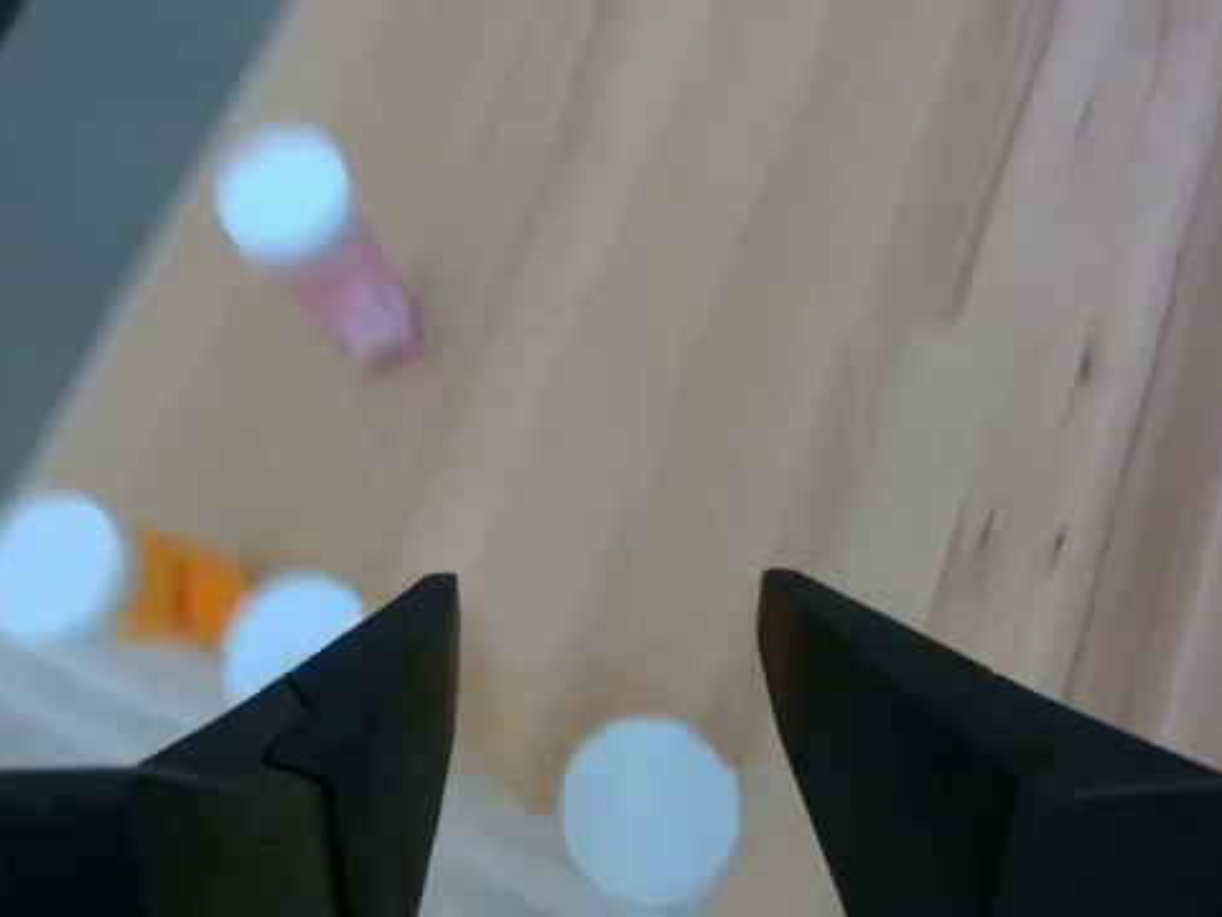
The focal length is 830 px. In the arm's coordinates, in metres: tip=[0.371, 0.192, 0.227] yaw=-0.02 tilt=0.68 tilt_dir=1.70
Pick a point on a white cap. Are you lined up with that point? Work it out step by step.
White cap: at (653, 788)
Spot straight below the gripper: (623, 663)
Gap right in the picture: about 0.005 m
Gap up in the picture: about -0.024 m
Picture right, in the arm's axes = (cos(yaw), sin(yaw)) = (cos(-0.02), sin(-0.02)) = (1.000, -0.020)
Picture up, in the arm's axes = (-sin(yaw), cos(yaw)) = (0.020, 1.000)
Move = gap right * picture right + gap up * picture up = 0.005 * (1.000, -0.020) + (-0.024) * (0.020, 1.000) = (0.005, -0.024) m
Goal = tip + move = (0.371, 0.192) + (0.005, -0.024) = (0.376, 0.168) m
Distance to move = sqrt(0.005^2 + (-0.024)^2) = 0.025 m
Lined up (within 0.02 m)? 0.025 >= 0.02, so no
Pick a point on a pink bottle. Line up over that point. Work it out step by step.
Pink bottle: at (288, 217)
Spot straight below the gripper: (623, 663)
Gap right in the picture: about -0.058 m
Gap up in the picture: about 0.077 m
Picture right, in the arm's axes = (cos(yaw), sin(yaw)) = (cos(-0.02), sin(-0.02)) = (1.000, -0.020)
Picture up, in the arm's axes = (-sin(yaw), cos(yaw)) = (0.020, 1.000)
Move = gap right * picture right + gap up * picture up = -0.058 * (1.000, -0.020) + 0.077 * (0.020, 1.000) = (-0.056, 0.078) m
Goal = tip + move = (0.371, 0.192) + (-0.056, 0.078) = (0.315, 0.270) m
Distance to move = sqrt((-0.056)^2 + 0.078^2) = 0.096 m
Lined up before moving (within 0.02 m)? 0.096 >= 0.02, so no
